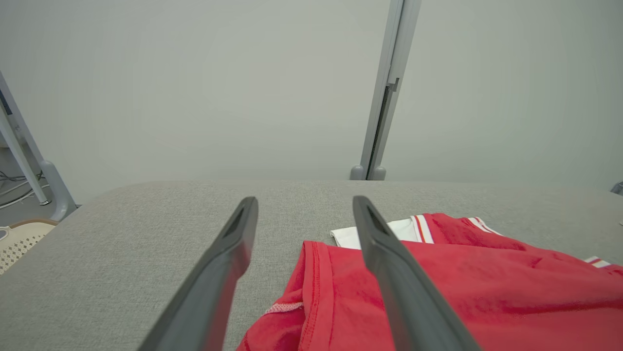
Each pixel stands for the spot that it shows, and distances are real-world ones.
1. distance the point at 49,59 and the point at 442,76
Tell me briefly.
Somewhere around 40.0 inches.
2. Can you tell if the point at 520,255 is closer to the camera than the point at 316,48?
yes
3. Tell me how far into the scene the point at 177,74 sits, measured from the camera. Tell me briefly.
23.7 inches or so.
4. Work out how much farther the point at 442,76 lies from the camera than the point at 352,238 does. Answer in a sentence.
The point at 442,76 is 13.6 inches farther back.
